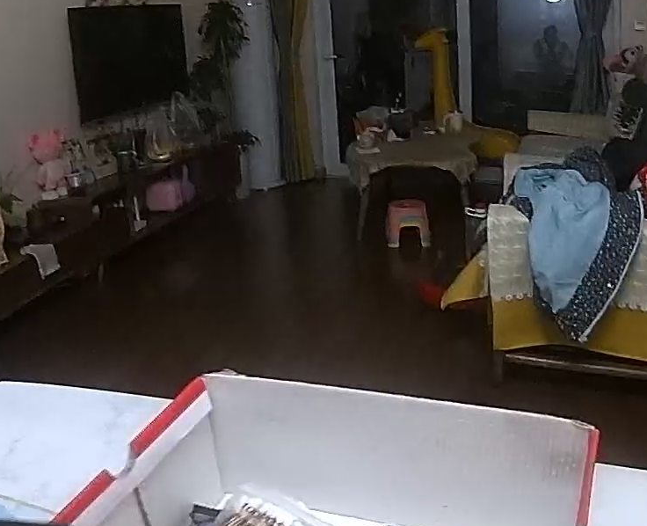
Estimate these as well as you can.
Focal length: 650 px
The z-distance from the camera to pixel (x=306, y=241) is 3.6 metres.
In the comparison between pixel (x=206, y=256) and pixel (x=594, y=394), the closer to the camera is pixel (x=594, y=394).
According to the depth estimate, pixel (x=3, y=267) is 2.6 metres from the camera.
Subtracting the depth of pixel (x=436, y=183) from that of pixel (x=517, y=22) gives 0.8 metres.
